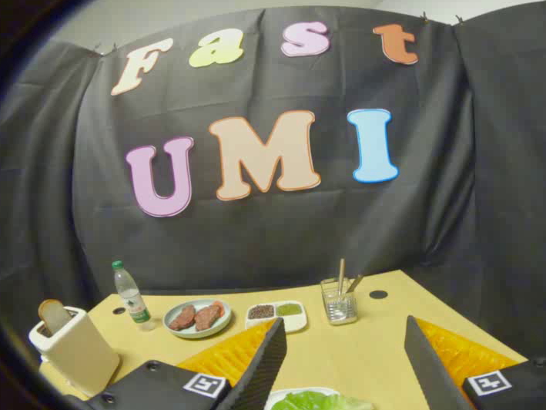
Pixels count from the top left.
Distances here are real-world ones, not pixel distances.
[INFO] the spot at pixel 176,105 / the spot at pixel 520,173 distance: 128.2 cm.
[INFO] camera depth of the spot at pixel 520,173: 53.4 cm.
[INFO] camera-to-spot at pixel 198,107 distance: 86.9 cm.
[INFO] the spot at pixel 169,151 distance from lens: 88.4 cm.
